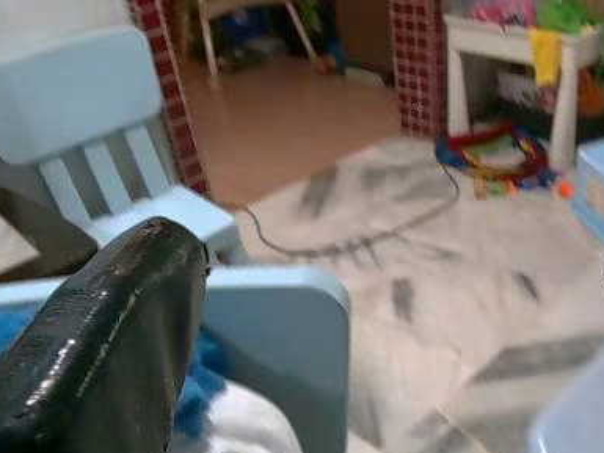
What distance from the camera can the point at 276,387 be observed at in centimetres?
47.6

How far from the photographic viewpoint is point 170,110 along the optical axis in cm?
144.1

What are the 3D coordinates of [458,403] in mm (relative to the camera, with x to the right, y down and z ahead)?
(286, 324, 1127)

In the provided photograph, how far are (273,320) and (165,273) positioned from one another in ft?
1.234

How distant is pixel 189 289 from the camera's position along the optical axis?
0.094 m

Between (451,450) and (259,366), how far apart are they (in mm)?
699

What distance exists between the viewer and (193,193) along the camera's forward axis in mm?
1389

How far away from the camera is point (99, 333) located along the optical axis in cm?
6.8

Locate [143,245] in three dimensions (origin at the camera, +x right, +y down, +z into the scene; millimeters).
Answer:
(-22, 3, 91)

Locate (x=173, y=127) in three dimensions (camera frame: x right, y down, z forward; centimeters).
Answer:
(-28.4, -21.9, 145.7)

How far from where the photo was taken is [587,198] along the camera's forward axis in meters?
1.492

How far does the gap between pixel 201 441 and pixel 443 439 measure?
80.1cm

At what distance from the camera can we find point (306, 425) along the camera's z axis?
0.487m

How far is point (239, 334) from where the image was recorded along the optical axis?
1.517 feet

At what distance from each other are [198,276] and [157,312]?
2.2 cm

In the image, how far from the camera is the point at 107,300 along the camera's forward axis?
2.87 inches
